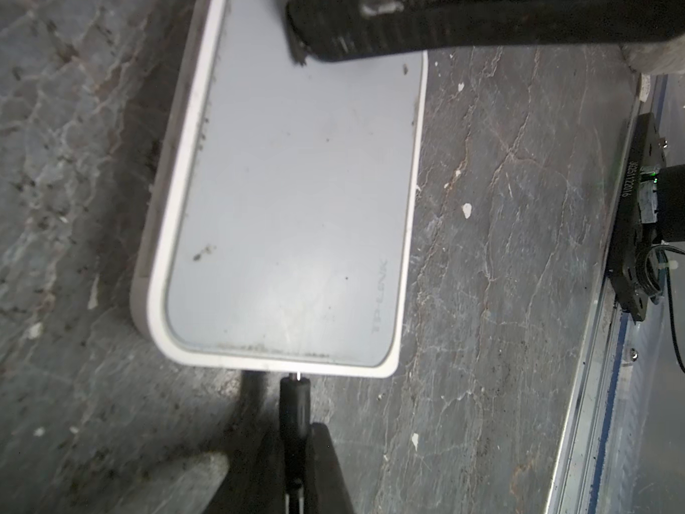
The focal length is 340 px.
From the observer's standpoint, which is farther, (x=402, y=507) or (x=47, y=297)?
(x=402, y=507)

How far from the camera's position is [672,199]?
31.8cm

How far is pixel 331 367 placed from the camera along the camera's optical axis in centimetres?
8.6

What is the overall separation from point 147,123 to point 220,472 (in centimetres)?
8.5

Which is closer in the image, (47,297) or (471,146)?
(47,297)

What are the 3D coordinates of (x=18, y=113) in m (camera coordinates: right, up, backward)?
(-0.066, 0.027, -0.060)

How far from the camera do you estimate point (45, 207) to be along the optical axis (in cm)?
6.2

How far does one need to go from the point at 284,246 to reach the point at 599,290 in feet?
0.976

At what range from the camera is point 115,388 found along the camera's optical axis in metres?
0.070

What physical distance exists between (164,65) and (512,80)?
0.197m

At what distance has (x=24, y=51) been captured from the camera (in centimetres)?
6.1

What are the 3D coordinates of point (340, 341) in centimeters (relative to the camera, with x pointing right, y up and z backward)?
(-0.1, -2.0, -8.8)

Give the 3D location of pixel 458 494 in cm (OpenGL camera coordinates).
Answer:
(4.9, -9.7, -15.5)

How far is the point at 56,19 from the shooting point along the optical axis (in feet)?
0.213

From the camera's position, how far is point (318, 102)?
0.282 feet

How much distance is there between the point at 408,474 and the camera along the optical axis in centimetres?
13.4

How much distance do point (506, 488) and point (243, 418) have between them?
15.7 cm

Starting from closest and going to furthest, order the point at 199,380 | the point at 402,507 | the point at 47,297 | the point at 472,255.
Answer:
the point at 47,297, the point at 199,380, the point at 402,507, the point at 472,255

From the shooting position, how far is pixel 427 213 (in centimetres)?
15.0

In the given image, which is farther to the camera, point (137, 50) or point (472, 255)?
point (472, 255)

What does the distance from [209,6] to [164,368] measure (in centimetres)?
7.7

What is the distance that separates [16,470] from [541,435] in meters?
0.239

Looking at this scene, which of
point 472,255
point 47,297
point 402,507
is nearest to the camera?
point 47,297
